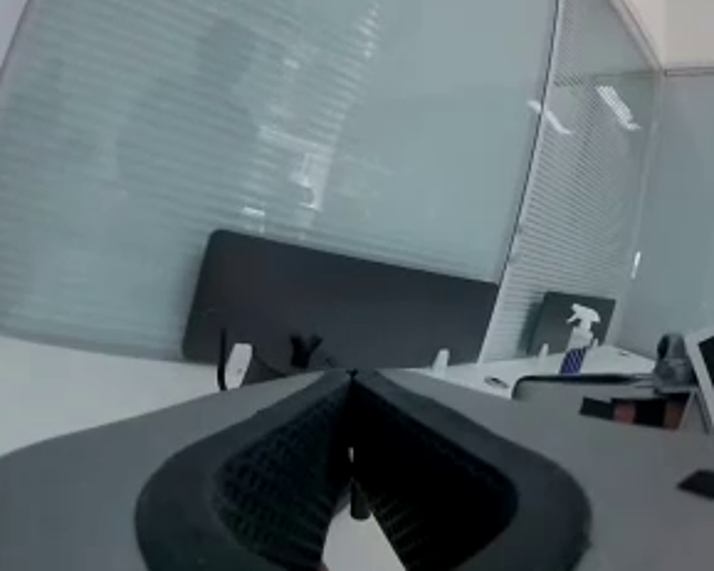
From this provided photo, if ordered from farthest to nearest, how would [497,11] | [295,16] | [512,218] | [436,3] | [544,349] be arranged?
[544,349]
[512,218]
[497,11]
[436,3]
[295,16]

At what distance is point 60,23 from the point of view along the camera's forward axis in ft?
1.221

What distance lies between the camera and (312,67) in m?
0.606

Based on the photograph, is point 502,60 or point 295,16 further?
point 502,60

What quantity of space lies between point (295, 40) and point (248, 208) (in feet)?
1.061

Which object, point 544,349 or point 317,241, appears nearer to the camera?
point 317,241

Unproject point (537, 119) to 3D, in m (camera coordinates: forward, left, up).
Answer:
(1.009, -0.569, 0.489)

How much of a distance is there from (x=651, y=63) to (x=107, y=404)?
260.1 cm

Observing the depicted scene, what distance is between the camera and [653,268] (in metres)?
1.740

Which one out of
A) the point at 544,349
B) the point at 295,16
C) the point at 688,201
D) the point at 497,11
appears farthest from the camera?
the point at 688,201

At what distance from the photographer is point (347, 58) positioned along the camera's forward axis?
0.632 meters

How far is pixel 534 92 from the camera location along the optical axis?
3.184 ft

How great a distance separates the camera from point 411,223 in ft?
2.787

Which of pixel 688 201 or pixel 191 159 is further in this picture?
pixel 688 201

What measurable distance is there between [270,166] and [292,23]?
272 mm

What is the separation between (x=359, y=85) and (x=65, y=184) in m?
0.561

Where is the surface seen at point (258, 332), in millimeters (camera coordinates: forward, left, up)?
(692, 181, -90)

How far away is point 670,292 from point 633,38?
1.326 metres

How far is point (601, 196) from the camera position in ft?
4.556

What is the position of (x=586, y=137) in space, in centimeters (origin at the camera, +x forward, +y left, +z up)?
(120.7, -88.3, 52.1)

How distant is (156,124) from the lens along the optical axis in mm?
507

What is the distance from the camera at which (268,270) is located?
0.661m

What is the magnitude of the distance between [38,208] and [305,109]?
1.584 ft
